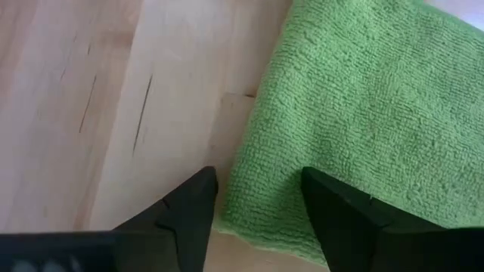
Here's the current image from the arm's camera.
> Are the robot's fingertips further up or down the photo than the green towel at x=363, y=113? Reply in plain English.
In the photo, the robot's fingertips appear further down.
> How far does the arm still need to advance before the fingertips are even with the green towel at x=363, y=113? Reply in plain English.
Looks like 1.5 centimetres.
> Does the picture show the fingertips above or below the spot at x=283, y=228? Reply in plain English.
In the picture, the fingertips are above the spot at x=283, y=228.
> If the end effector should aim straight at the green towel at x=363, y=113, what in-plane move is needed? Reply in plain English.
4.6 centimetres to the right and 2.6 centimetres up in the tool frame.
